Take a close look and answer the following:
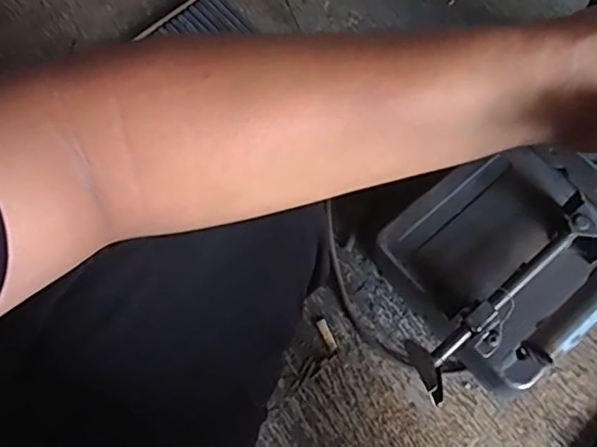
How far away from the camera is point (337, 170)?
0.264m

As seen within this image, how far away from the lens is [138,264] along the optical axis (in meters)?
0.321

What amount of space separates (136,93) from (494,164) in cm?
57.2

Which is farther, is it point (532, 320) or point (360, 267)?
point (360, 267)

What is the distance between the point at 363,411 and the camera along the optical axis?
700 millimetres

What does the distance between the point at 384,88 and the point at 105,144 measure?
0.125 m

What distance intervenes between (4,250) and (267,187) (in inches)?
4.40

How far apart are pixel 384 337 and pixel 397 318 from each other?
0.030m

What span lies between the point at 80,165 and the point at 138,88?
0.137 ft

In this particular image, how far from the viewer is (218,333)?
351mm

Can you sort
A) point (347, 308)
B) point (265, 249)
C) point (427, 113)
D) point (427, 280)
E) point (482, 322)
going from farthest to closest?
point (347, 308) → point (427, 280) → point (482, 322) → point (265, 249) → point (427, 113)

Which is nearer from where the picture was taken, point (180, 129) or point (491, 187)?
point (180, 129)

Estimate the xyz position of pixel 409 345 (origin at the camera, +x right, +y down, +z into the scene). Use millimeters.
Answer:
(132, 144, 661)

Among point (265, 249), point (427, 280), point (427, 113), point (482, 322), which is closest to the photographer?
point (427, 113)

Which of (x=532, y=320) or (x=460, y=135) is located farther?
(x=532, y=320)

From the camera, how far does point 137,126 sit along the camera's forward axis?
0.248 meters

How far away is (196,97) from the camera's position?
0.814ft

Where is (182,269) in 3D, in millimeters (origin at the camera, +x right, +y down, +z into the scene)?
(-68, 27, 333)

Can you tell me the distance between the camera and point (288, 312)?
0.372 metres

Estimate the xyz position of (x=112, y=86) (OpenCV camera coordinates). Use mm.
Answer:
(-83, -61, 250)

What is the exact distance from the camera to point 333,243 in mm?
765

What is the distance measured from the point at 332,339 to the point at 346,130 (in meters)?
0.518

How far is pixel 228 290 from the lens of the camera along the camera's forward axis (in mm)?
346
